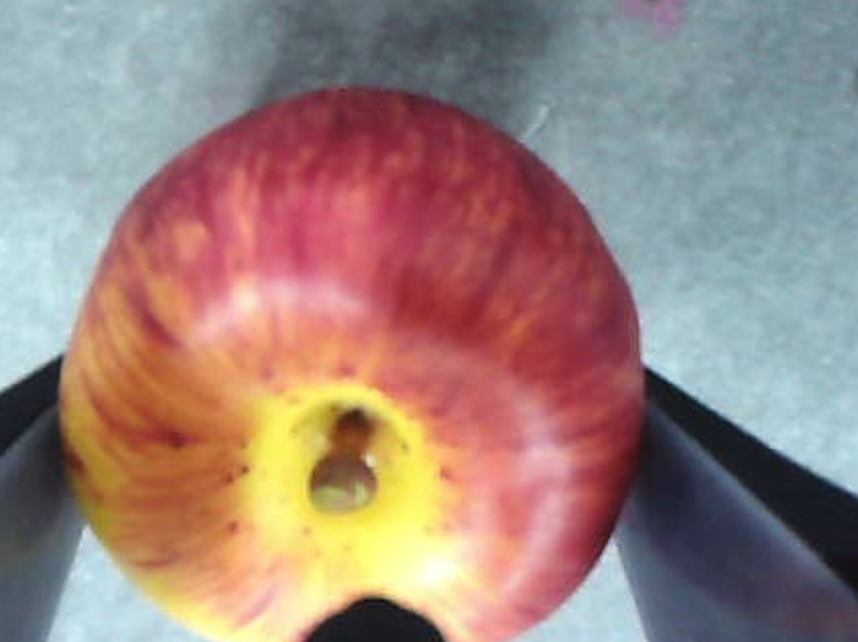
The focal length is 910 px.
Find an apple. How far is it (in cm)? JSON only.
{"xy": [354, 362], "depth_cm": 8.8}
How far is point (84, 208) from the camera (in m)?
0.160
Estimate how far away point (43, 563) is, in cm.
10.5
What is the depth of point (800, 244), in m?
0.156
